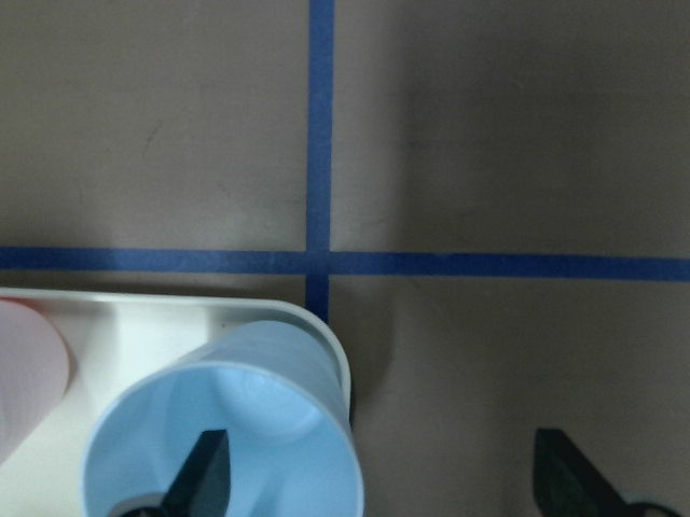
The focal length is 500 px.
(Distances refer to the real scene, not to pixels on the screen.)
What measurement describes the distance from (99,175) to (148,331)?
6.8 centimetres

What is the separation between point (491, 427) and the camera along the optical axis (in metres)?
0.22

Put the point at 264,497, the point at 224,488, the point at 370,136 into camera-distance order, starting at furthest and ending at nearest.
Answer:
1. the point at 370,136
2. the point at 264,497
3. the point at 224,488

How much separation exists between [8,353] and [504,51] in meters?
0.22

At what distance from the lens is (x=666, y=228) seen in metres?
0.21

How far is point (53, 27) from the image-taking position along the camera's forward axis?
200mm

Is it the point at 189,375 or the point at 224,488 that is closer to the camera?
the point at 224,488

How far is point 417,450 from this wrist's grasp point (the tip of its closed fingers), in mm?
70

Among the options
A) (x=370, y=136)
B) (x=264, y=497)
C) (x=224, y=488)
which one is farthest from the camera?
(x=370, y=136)

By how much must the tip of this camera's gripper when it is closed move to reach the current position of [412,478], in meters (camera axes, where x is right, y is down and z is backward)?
(0.017, 0.040, -0.064)

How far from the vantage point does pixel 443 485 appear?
0.735ft

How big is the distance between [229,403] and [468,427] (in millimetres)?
105

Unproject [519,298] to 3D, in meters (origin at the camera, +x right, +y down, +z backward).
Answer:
(0.073, 0.016, -0.213)

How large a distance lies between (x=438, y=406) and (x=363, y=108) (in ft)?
0.43

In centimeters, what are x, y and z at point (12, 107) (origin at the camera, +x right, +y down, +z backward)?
(-13.7, -6.3, -20.4)

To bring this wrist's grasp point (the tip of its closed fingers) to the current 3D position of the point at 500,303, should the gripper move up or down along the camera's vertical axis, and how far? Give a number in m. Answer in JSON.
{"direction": "up", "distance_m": 0.039}

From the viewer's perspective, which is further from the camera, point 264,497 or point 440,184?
point 440,184

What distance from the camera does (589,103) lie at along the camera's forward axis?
0.20 m

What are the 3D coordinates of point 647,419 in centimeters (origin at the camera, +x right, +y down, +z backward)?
(13.2, 7.0, -21.9)

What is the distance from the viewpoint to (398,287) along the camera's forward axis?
0.21 metres

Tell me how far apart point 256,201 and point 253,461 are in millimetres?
106

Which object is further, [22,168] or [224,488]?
[22,168]

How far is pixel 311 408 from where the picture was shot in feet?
0.71

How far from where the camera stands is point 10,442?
0.560 feet

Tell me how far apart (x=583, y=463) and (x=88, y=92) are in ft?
0.71

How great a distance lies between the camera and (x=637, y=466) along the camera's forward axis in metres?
0.22

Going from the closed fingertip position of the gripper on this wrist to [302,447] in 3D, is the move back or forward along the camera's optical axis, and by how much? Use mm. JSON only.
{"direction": "forward", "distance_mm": 45}
